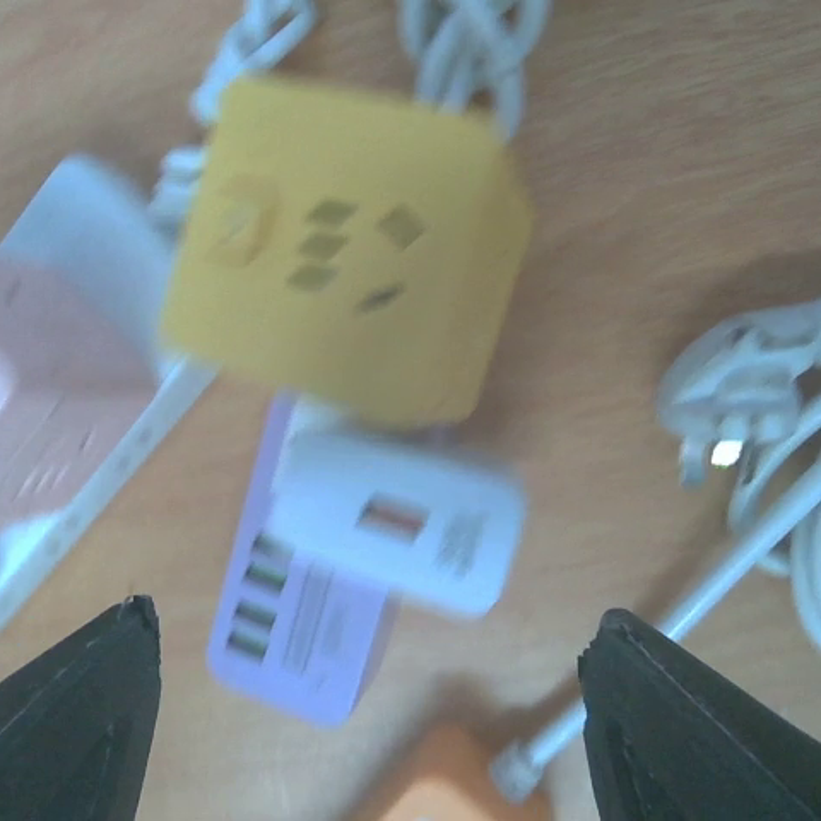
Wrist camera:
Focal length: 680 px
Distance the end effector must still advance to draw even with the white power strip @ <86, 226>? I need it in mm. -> That'd be 144 mm.
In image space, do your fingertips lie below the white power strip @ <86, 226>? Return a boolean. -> True.
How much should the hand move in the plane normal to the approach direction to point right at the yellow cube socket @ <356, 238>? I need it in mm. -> The gripper should go 3 mm left and 45 mm up.
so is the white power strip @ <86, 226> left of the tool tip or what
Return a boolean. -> true
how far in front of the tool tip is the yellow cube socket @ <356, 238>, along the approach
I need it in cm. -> Roughly 5.8 cm.
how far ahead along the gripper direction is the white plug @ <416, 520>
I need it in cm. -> Estimated 4.1 cm.
